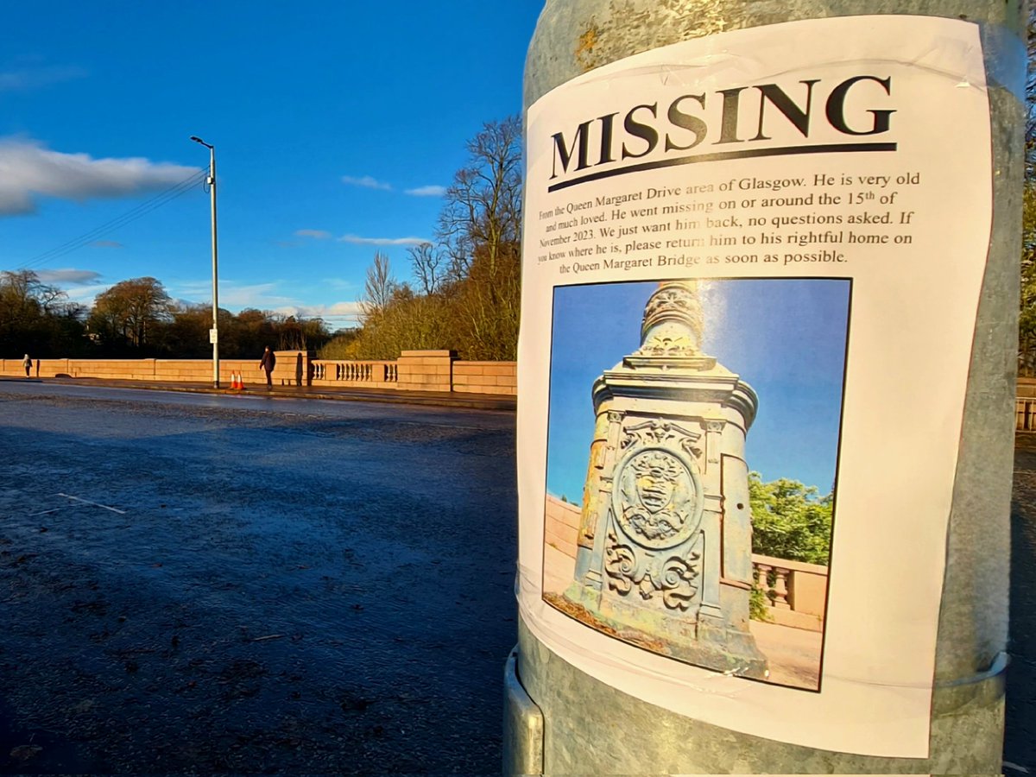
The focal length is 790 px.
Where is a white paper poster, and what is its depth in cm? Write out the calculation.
Location: (756, 368)
Edges: (730, 725), (777, 26)
Size in pixels = sqrt((777 - 730)**2 + (725 - 26)**2) = 701 px
Real size ~ 29.5 cm
Depth = focal length * real size / size in pixels = 790 * 29.5 / 701 = 33.2 cm
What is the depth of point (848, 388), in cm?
32.0
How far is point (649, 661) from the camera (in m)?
0.360
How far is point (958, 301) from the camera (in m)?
0.318
